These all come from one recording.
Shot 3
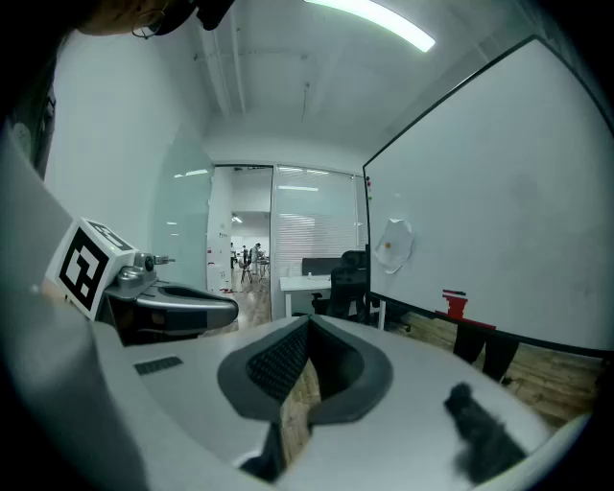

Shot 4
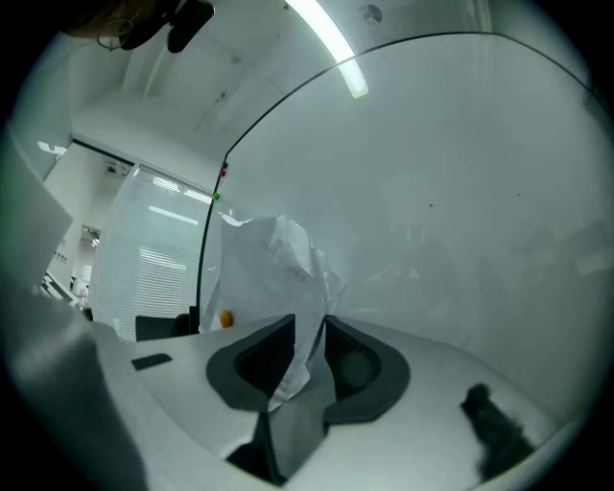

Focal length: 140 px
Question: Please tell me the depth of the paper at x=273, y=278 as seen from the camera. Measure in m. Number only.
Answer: 0.15

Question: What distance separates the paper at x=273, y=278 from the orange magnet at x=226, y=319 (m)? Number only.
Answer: 0.12

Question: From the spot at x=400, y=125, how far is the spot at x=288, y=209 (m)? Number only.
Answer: 0.16

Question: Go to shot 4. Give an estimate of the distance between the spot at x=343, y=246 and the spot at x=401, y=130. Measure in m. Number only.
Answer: 0.14

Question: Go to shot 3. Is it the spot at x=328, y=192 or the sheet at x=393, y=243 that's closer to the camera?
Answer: sheet at x=393, y=243

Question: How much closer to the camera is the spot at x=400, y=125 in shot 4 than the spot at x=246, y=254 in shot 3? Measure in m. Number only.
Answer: 3.01

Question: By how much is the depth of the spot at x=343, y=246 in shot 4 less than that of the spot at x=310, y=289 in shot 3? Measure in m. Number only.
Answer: 1.32

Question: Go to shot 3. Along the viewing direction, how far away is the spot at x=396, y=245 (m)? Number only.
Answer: 0.69

